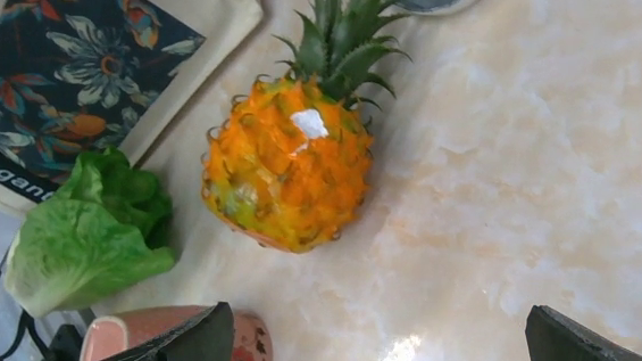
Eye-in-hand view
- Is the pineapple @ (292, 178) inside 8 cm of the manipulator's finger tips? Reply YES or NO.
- NO
